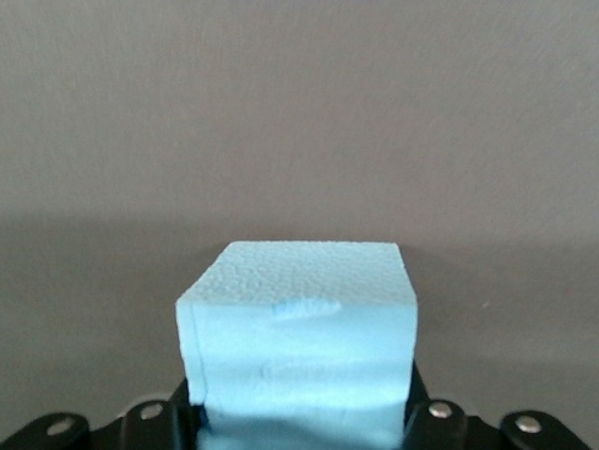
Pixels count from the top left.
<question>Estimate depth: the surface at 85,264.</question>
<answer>about 189 mm</answer>
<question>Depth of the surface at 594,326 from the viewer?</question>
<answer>about 178 mm</answer>
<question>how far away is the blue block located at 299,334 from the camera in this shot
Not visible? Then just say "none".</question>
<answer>about 120 mm</answer>
